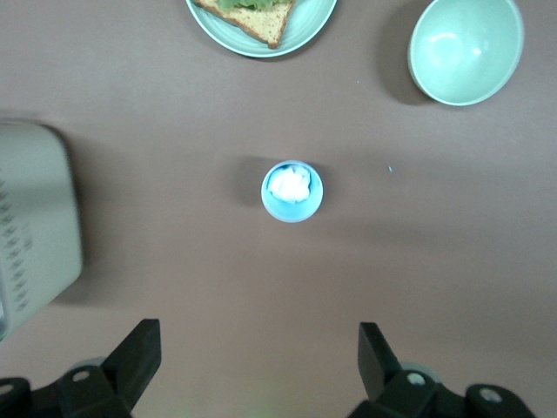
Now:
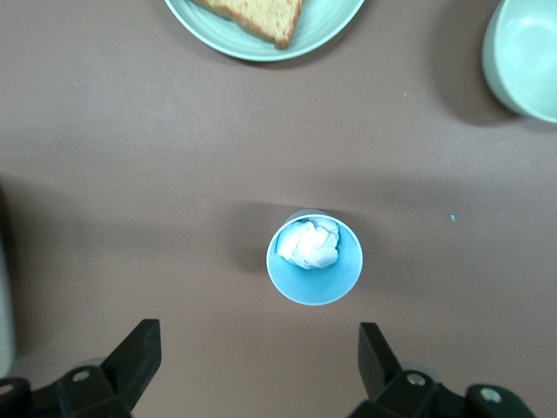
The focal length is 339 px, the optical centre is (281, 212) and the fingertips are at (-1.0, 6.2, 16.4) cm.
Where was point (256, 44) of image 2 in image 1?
[255, 44]
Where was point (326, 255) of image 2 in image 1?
[301, 191]
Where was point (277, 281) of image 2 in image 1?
[268, 205]
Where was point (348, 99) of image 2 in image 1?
[318, 84]
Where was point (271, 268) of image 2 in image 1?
[264, 198]
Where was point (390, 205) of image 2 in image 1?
[346, 159]
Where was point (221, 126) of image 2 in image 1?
[229, 102]
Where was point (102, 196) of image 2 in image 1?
[144, 151]
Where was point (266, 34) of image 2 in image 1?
[262, 38]
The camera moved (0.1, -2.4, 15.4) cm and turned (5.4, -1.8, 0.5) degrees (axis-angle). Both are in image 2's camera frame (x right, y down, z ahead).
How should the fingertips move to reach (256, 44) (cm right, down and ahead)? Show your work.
In image 1: (255, 44)
Lens distortion: small
Corrected for the turn = (255, 44) rotated by (-5.4, 1.8, -0.5) degrees = (265, 83)
Disparity in y = 83 - 44 = 39 px
Pixels from centre = 83 - 212 = -129 px
Depth = (focal length · move down - pixels from centre · move ahead) / disparity = (339 · (-2.4) - (-129) · 15.4) / 39 = (-813.6 - (-1986.6)) / 39 = 1173 / 39 = 30.1 cm
Right of the camera = (x - centre x) · depth / focal length = (256 - 281) · 30.1 / 339 = -2.2 cm
Down from the camera = (y - centre y) · depth / focal length = (44 - 212) · 30.1 / 339 = -14.9 cm
Offset = (right, down, depth) - fingertips = (-2.2, -14.9, 30.1) - (-1.0, 6.2, 16.4) = (-1.2, -21.1, 13.7) cm
Would the fingertips close on that exact spot? no
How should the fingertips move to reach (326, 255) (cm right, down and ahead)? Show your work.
In image 1: (301, 191)
Lens distortion: small
Corrected for the turn = (301, 191) rotated by (-5.4, 1.8, -0.5) degrees = (312, 223)
Disparity in y = 223 - 255 = -32 px
Pixels from centre = 223 - 212 = 11 px
Depth = (focal length · move down - pixels from centre · move ahead) / disparity = (339 · (-2.4) - 11 · 15.4) / (-32) = (-813.6 - 169.4) / (-32) = -983 / (-32) = 30.7 cm
Right of the camera = (x - centre x) · depth / focal length = (326 - 281) · 30.7 / 339 = 4.1 cm
Down from the camera = (y - centre y) · depth / focal length = (255 - 212) · 30.7 / 339 = 3.9 cm
Offset = (right, down, depth) - fingertips = (4.1, 3.9, 30.7) - (-1.0, 6.2, 16.4) = (5.1, -2.3, 14.3) cm
Would the fingertips close on that exact spot? no
